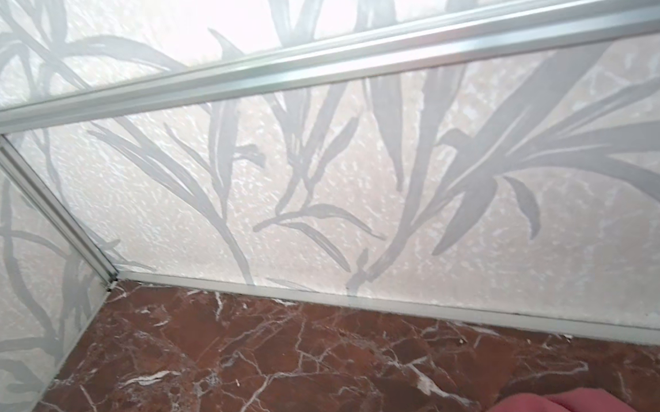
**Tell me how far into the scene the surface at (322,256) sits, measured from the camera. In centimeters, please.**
64.5

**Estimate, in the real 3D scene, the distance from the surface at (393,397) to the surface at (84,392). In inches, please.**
21.5

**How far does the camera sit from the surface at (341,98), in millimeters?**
462

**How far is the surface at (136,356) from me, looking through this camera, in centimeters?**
65.4

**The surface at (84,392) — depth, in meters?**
0.617

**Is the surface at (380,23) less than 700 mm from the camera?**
yes

